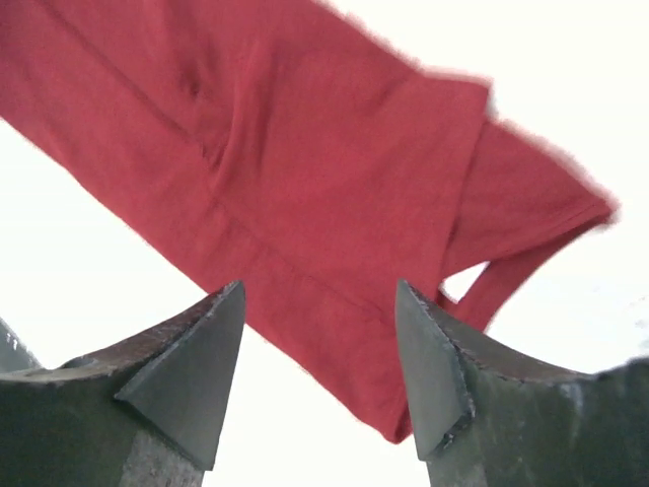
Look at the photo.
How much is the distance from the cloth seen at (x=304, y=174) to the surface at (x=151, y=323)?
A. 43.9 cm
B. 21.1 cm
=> B. 21.1 cm
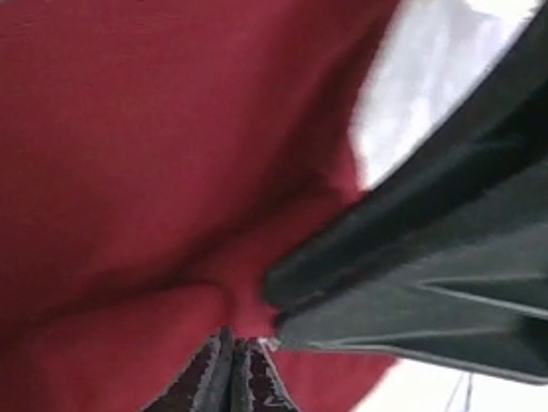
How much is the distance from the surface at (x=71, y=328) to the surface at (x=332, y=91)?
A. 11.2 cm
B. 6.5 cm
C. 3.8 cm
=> A. 11.2 cm
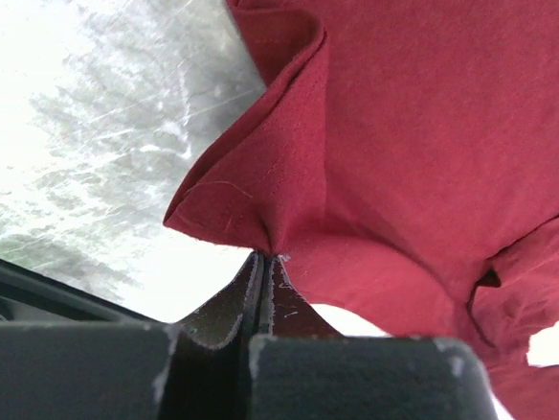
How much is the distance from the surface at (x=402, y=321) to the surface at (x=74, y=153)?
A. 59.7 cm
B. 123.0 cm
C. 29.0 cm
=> C. 29.0 cm
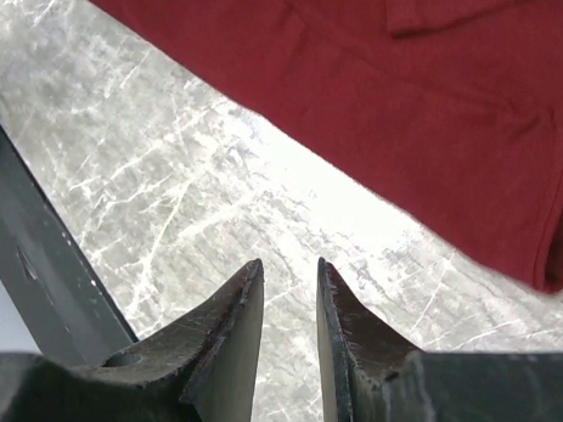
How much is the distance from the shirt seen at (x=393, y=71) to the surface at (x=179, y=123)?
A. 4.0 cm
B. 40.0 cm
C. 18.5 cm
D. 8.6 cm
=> C. 18.5 cm
